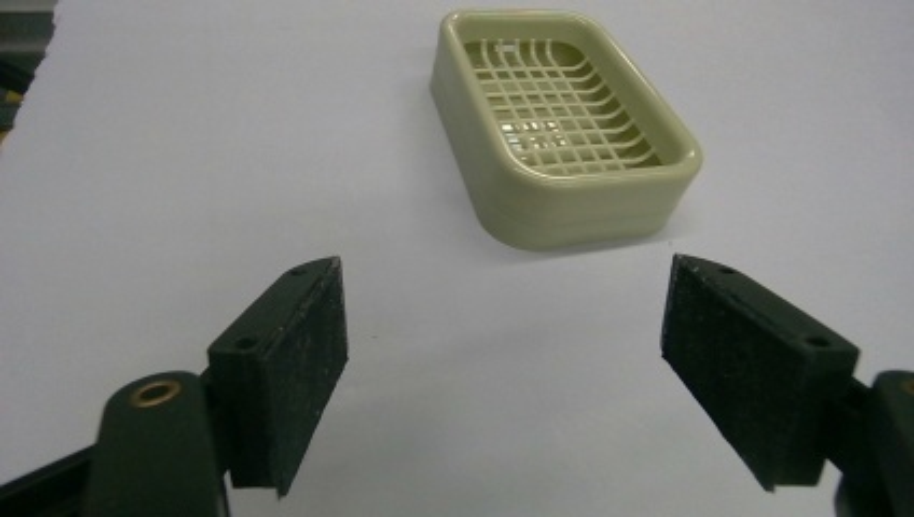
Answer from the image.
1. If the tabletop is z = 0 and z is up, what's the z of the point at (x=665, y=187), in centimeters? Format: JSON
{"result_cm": 2.6}
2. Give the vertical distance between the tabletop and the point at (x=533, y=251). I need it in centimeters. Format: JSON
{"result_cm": 0.0}
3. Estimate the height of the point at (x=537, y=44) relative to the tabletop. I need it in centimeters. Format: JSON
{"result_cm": 1.9}
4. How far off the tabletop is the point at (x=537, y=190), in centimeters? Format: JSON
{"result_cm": 2.8}
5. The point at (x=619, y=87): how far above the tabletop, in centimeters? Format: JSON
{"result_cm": 2.5}
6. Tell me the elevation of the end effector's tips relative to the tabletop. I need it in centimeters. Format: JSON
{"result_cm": 4.5}
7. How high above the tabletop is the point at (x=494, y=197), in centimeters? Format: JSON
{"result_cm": 1.6}
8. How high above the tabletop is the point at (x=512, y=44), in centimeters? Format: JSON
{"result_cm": 1.9}
